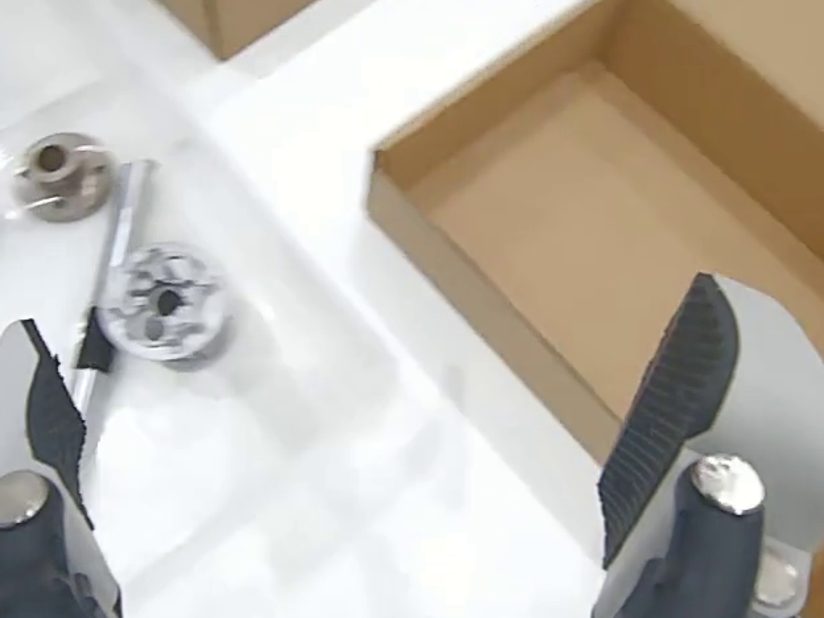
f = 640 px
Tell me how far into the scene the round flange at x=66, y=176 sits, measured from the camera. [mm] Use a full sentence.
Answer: The distance from the camera to the round flange at x=66, y=176 is 343 mm.
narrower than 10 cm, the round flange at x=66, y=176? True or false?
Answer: true
